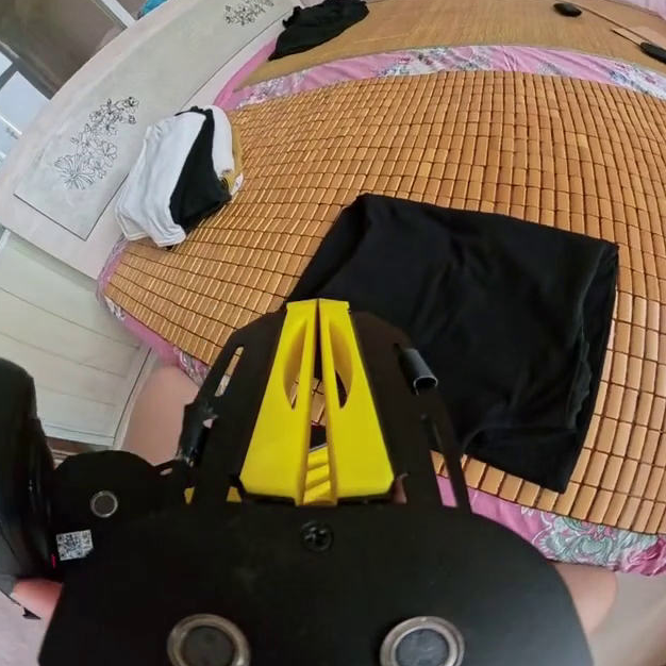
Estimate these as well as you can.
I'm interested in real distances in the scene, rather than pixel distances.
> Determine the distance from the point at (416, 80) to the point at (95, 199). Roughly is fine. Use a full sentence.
The 3D distance between the point at (416, 80) and the point at (95, 199) comes to 112 cm.
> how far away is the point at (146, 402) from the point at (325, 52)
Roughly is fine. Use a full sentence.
The point at (325, 52) and the point at (146, 402) sit about 129 cm from each other.
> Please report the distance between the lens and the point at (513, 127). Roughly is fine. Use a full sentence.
The estimated depth of the point at (513, 127) from the camera is 42 cm.
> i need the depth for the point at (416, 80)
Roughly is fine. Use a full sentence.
The photo places the point at (416, 80) at a depth of 57 cm.
